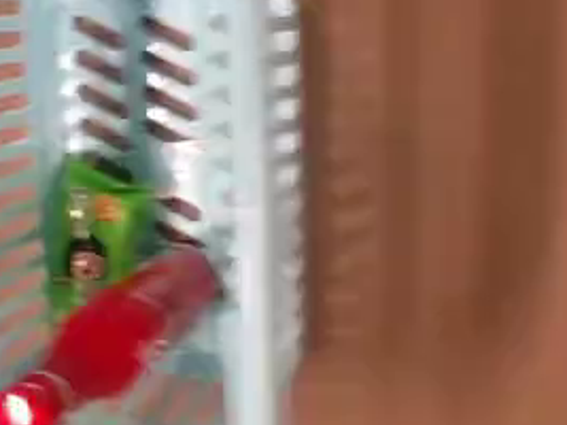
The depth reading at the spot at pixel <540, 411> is 506 mm.
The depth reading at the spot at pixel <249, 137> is 320 mm.
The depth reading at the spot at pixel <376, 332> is 523 mm.
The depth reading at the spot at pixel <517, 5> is 446 mm.
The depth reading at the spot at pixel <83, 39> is 526 mm.
